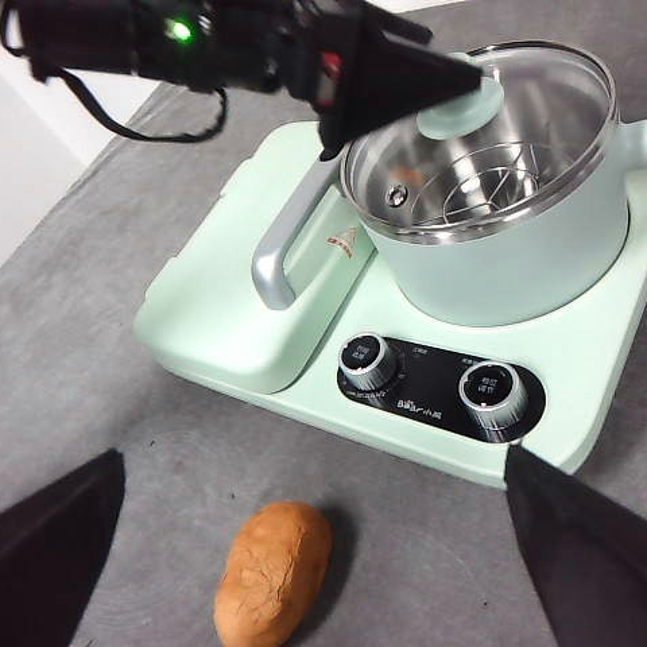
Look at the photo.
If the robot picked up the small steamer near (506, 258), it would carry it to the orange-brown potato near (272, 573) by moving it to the left in the frame.
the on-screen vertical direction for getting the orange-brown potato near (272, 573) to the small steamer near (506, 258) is up
